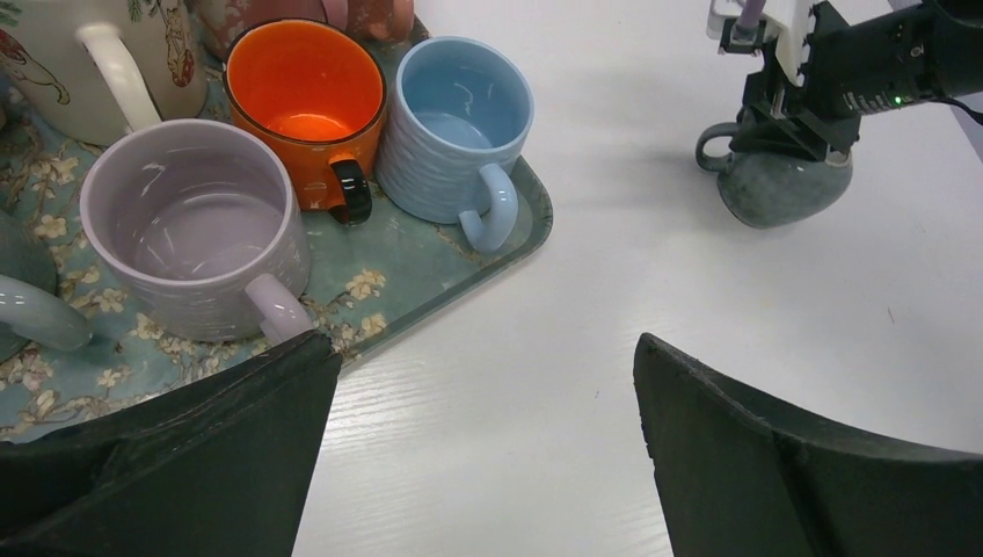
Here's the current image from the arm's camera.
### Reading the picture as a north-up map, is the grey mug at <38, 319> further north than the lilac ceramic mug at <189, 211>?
no

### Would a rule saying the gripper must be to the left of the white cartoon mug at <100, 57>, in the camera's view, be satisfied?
no

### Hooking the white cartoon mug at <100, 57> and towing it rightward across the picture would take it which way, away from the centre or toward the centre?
toward the centre

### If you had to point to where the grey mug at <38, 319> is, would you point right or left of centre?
left

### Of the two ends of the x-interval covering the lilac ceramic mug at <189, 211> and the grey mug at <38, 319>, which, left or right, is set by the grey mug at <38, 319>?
left

